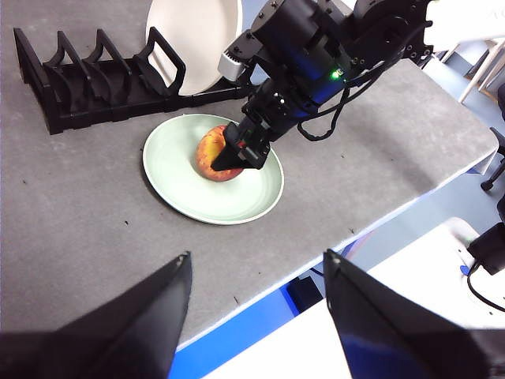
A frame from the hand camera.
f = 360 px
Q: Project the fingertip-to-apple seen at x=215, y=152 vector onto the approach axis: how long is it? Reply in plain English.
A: The forward distance from the fingertips along the approach axis to the apple seen at x=215, y=152 is 33.2 centimeters.
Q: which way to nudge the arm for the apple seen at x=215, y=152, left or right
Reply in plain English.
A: For alignment with the apple seen at x=215, y=152, the direction of travel is left.
